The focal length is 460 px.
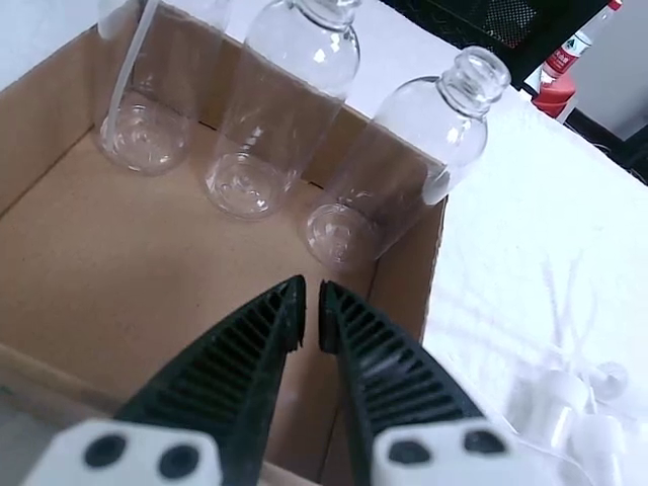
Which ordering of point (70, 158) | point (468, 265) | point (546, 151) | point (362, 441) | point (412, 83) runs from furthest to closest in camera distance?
point (546, 151) > point (468, 265) > point (70, 158) > point (412, 83) > point (362, 441)

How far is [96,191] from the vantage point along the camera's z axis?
8.23 inches

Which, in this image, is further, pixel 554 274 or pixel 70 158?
pixel 554 274

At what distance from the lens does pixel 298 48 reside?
0.526 feet

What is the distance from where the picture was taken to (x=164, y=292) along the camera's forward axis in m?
0.20

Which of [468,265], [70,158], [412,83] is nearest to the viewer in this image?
[412,83]

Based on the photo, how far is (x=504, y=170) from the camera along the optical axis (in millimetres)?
364

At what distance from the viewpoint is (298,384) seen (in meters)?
0.20

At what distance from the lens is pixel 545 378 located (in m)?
0.25

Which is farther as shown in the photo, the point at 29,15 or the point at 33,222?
the point at 29,15

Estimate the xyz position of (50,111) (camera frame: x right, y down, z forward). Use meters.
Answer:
(-0.113, -0.053, 0.183)

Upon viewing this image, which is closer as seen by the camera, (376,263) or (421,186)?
(421,186)

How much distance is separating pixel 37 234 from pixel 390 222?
0.15 metres

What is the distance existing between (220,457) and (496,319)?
227 millimetres

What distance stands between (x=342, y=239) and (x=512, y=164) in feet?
0.69

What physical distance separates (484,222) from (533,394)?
118 mm

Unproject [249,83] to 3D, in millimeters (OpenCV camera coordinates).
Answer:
(-32, -62, 177)

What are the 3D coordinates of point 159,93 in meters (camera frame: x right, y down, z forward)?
(-0.076, -0.066, 0.201)

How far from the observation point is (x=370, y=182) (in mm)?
200

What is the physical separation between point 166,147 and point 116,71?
0.158ft

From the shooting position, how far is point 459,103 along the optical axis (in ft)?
0.52

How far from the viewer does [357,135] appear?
0.746 feet

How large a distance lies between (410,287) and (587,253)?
220 millimetres
